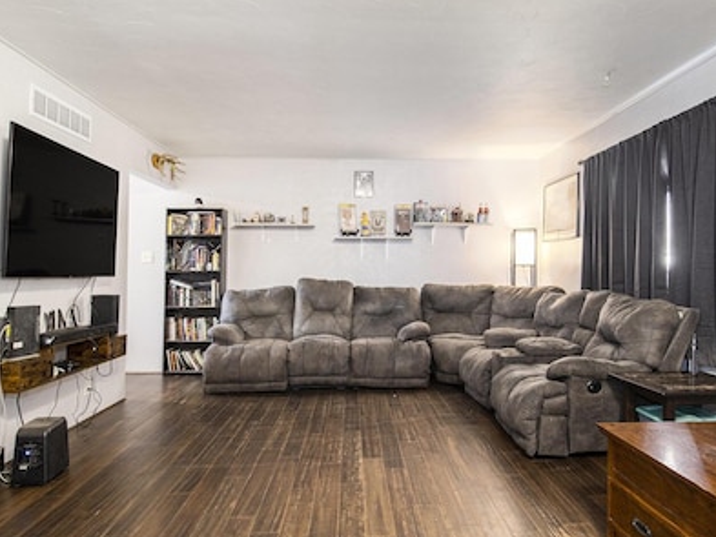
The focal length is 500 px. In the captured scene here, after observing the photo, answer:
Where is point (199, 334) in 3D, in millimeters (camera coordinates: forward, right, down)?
(5722, -1773, 756)

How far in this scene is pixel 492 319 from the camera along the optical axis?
5322mm

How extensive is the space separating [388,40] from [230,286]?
3.86 metres

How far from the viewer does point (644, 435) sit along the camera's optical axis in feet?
5.95

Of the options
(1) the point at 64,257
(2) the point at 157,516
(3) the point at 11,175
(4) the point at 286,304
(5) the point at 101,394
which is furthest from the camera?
(4) the point at 286,304

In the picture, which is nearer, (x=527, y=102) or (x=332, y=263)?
(x=527, y=102)

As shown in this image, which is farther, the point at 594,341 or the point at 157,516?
the point at 594,341

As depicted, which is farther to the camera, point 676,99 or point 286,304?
point 286,304

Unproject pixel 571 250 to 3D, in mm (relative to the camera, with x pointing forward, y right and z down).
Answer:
(4916, 2168, -178)

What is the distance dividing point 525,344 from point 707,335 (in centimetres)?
116

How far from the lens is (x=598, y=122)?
442 centimetres

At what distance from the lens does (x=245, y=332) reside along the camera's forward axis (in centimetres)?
529

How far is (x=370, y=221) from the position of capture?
601cm

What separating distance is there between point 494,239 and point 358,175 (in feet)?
5.99

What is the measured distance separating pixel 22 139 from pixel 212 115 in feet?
5.67

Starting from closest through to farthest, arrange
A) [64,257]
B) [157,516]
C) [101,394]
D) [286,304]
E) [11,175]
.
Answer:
[157,516] → [11,175] → [64,257] → [101,394] → [286,304]

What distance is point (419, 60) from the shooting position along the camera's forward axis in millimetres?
3203

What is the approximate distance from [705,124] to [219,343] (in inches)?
167

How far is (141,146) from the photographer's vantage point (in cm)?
509

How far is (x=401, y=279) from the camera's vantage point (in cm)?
602

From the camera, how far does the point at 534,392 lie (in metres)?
2.95

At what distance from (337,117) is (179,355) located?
3.20 metres

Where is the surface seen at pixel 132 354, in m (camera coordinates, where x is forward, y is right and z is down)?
(5.87, -2.58, 1.00)
